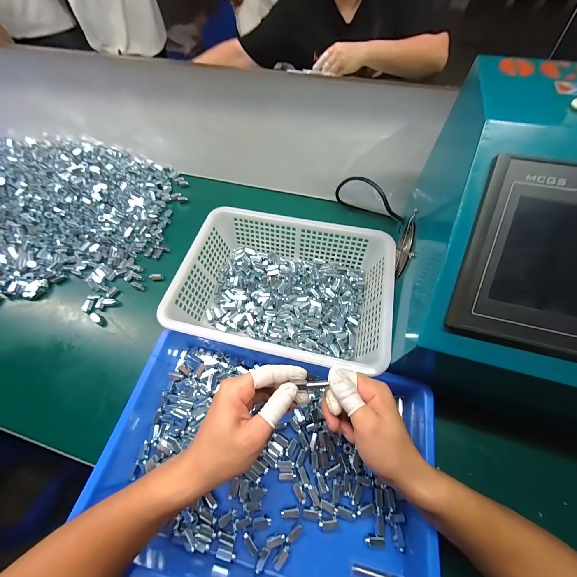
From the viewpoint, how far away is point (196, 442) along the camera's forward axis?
228mm

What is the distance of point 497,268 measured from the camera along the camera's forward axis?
0.696 feet

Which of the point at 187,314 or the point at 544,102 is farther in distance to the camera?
the point at 187,314

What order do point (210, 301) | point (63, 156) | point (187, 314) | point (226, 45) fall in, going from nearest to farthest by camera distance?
point (187, 314), point (210, 301), point (63, 156), point (226, 45)

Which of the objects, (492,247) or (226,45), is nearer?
(492,247)

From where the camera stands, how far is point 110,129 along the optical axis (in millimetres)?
609

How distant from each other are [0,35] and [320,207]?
1228 mm

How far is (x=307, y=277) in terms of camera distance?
1.510 ft

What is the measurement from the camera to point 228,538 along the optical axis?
287 mm

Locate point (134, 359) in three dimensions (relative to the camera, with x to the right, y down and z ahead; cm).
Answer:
(-25.6, 11.9, 41.7)

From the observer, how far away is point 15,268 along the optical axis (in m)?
0.463

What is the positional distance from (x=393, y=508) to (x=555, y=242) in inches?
12.86

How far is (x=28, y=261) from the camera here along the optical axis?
469 millimetres

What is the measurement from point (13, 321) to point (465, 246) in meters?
0.680

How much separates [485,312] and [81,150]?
2.720 ft

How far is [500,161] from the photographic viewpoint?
0.205 metres

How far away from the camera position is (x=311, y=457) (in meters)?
0.325

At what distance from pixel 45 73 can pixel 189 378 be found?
71.7 cm

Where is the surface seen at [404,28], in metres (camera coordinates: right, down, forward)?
(0.333, -0.745, 0.717)

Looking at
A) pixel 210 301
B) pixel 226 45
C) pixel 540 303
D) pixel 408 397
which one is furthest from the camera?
pixel 226 45

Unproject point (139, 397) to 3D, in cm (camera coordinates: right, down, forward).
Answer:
(-19.0, 13.9, 31.9)

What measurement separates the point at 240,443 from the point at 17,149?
908mm
